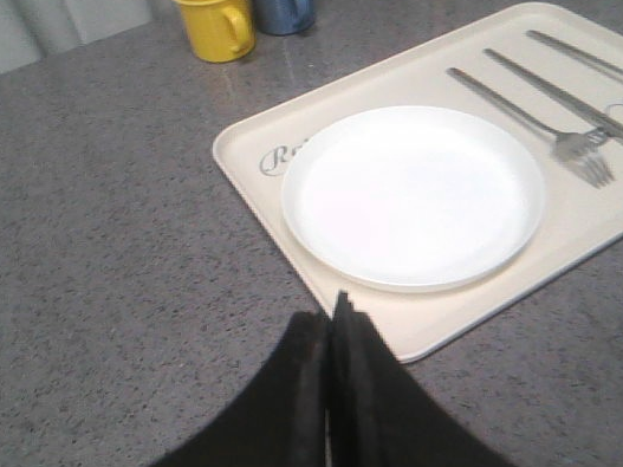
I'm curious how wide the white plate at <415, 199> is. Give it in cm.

It's about 18.2 centimeters across.

